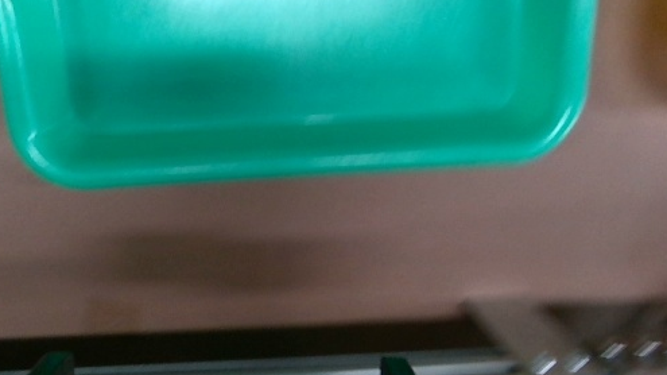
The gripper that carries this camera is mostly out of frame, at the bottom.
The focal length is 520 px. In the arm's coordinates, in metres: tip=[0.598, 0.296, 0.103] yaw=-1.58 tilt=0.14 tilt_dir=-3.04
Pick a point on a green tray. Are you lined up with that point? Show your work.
Green tray: pixel (179, 37)
Where the gripper would land: (239, 243)
Offset right in the image ≈ -0.024 m
Offset up in the image ≈ 0.102 m
Image right, in the arm's axes = (cos(yaw), sin(yaw)) = (cos(-1.58), sin(-1.58)) = (-0.009, -1.000)
Image up, in the arm's axes = (-sin(yaw), cos(yaw)) = (1.000, -0.009)
Move = offset right × image right + offset up × image up = -0.024 × (-0.009, -1.000) + 0.102 × (1.000, -0.009) = (0.102, 0.023) m
New position = tip + move = (0.598, 0.296) + (0.102, 0.023) = (0.700, 0.319) m
Length of the move = √(0.102² + 0.023²) = 0.105 m
Lined up (within 0.02 m)? 0.105 ≥ 0.02, so no
